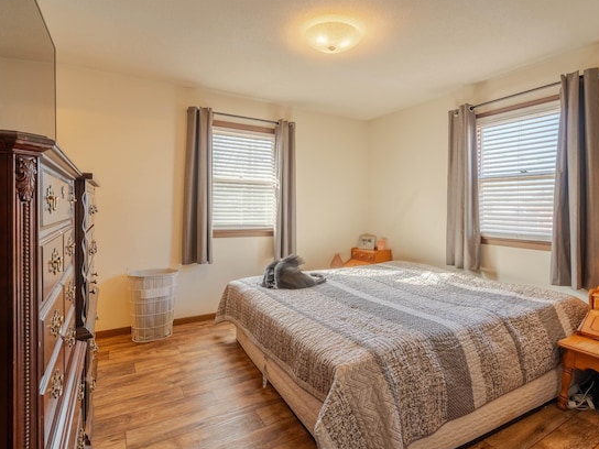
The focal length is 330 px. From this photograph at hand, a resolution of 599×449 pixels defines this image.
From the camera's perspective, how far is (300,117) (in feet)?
13.8

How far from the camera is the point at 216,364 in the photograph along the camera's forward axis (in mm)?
2655

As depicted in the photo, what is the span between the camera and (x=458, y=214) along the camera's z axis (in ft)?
10.8

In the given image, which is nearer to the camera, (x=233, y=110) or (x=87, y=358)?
(x=87, y=358)

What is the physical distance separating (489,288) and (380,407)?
65.3 inches

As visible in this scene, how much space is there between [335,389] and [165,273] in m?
2.48

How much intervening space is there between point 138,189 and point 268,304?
1.93 meters

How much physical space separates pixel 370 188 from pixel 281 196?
1.49 meters

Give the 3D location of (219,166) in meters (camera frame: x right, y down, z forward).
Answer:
(-0.89, -0.65, 3.78)

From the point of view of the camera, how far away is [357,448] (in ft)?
4.45

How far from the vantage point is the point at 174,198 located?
3555 mm

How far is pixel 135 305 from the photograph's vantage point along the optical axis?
10.2ft

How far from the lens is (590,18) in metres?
2.12

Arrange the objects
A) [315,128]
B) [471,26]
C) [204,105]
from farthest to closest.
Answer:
[315,128], [204,105], [471,26]

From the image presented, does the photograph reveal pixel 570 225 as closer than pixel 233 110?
Yes

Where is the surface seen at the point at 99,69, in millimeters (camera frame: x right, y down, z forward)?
(-1833, -1423, 3169)

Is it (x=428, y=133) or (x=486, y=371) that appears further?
(x=428, y=133)

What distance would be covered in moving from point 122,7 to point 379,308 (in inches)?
99.0

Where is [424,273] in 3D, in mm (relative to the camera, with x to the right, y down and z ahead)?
(1205, 472, 3147)

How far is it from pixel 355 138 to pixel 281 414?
3.66 metres

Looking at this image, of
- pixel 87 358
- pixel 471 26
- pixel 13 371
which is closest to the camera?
pixel 13 371

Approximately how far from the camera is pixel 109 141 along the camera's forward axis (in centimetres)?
324

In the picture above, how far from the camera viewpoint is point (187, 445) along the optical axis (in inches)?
69.8
